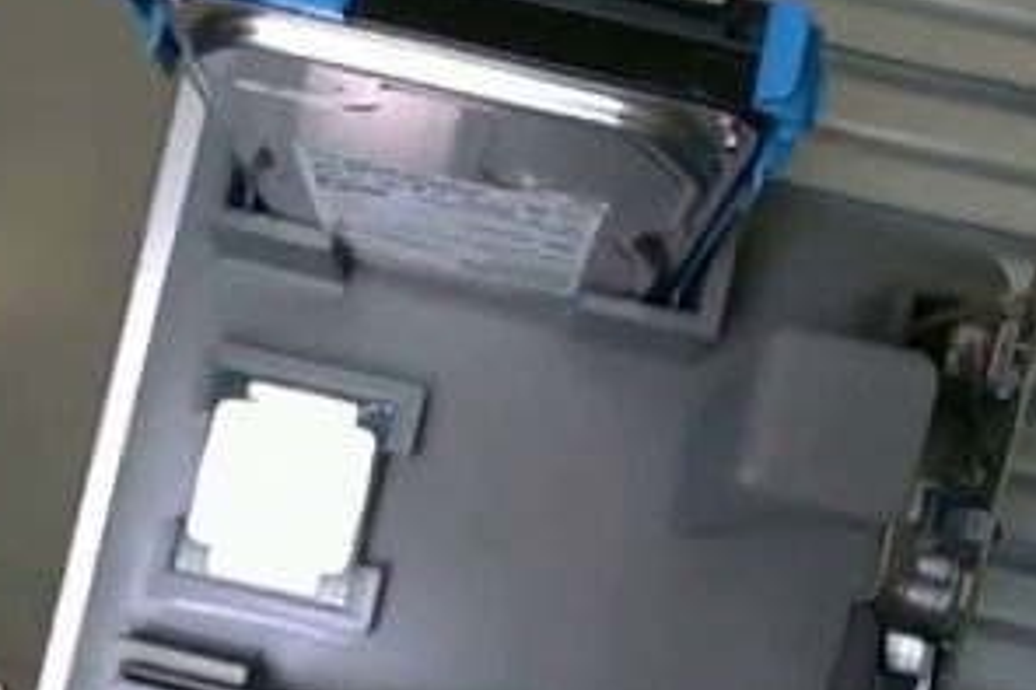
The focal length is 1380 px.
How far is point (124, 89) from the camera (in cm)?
124.8
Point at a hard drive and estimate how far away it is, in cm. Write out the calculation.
Pixel: (498, 124)
Edges: (150, 22), (763, 181)
Apparent size = √((763 - 150)² + (181 - 22)²) = 633 px
Actual size ≈ 10.9 cm
Distance = focal length × actual size / apparent size = 1380 × 10.9 / 633 = 23.8 cm
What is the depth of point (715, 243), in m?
0.319
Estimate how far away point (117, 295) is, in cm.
123.7
